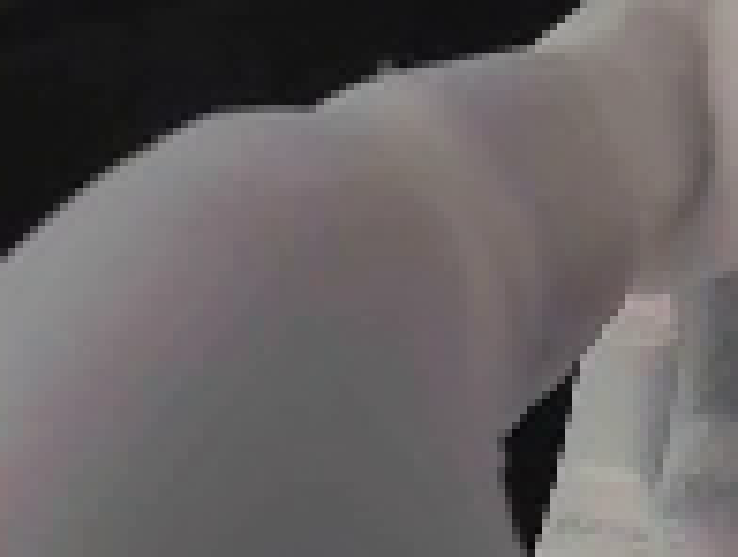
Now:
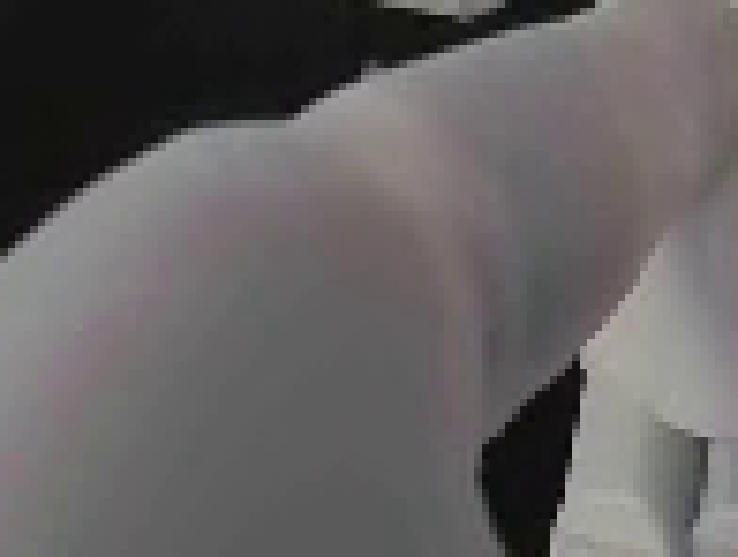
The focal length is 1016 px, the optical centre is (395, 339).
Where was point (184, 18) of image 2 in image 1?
[224, 67]
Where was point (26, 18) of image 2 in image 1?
[70, 74]
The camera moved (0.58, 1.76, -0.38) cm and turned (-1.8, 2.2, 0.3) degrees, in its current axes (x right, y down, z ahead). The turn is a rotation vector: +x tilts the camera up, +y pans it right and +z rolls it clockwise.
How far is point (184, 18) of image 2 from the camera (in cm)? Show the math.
In image 1: (224, 67)
Lens distortion: too large to triangulate
Depth by eye: about 98.5 cm
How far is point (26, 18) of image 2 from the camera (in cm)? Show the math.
In image 1: (70, 74)
Lens distortion: too large to triangulate
Depth by eye: about 106.1 cm
